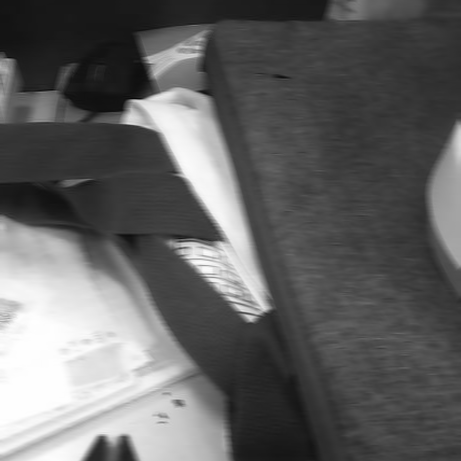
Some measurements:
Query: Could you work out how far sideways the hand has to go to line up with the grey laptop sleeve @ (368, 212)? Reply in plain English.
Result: The side-to-side move that centers the gripper on the grey laptop sleeve @ (368, 212) is 11.2 cm to the right.
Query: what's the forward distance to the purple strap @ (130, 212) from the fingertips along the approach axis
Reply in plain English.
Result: The forward offset of the purple strap @ (130, 212) from the gripper's fingertips along the approach axis is 17.3 cm.
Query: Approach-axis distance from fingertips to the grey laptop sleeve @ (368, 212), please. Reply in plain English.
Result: To be level with the grey laptop sleeve @ (368, 212), the gripper must still advance 16.3 cm.
